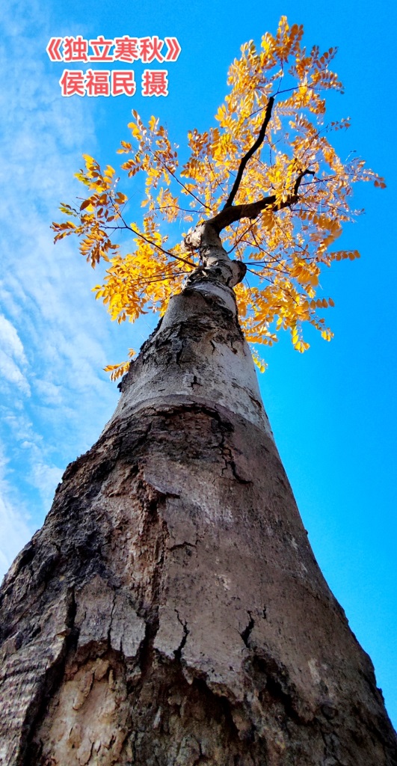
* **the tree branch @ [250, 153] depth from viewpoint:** 2.51 meters.
